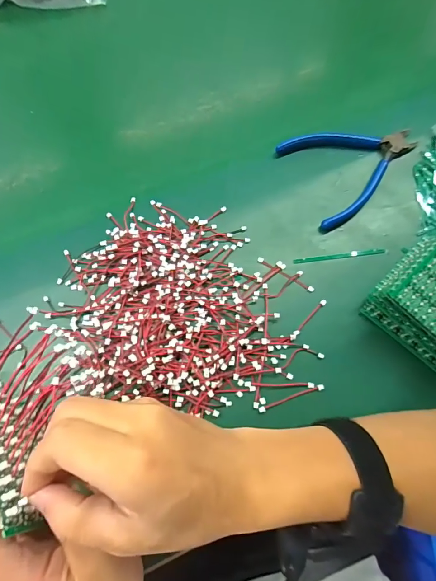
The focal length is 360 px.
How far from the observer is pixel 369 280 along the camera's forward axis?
1.090 feet

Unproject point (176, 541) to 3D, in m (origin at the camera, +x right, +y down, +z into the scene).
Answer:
(-0.020, 0.123, 0.176)

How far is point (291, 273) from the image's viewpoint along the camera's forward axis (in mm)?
336

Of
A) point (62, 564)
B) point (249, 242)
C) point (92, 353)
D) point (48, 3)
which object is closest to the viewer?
point (62, 564)

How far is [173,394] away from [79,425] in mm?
131

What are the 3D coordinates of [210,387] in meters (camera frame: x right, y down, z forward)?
(-0.007, 0.080, 0.295)

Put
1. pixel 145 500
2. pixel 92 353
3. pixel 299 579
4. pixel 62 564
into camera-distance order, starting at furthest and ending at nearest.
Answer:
1. pixel 92 353
2. pixel 299 579
3. pixel 62 564
4. pixel 145 500

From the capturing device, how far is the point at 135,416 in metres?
0.175

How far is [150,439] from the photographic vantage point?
0.166 meters

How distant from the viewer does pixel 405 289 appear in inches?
11.04

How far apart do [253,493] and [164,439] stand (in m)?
0.061

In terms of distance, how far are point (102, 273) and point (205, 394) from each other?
14.3 centimetres

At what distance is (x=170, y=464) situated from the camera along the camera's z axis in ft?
0.543

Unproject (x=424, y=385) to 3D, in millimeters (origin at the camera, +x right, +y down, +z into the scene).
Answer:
(179, 82, 311)

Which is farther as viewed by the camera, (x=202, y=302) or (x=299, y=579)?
(x=202, y=302)

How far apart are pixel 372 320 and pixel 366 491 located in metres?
0.154

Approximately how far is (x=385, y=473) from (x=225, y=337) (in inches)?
5.89

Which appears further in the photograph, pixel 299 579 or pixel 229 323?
pixel 229 323

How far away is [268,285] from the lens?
33.1 cm

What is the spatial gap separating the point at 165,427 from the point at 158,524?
4.2 centimetres

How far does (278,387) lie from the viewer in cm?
30.2

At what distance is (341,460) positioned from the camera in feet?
0.703

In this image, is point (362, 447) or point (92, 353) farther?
point (92, 353)
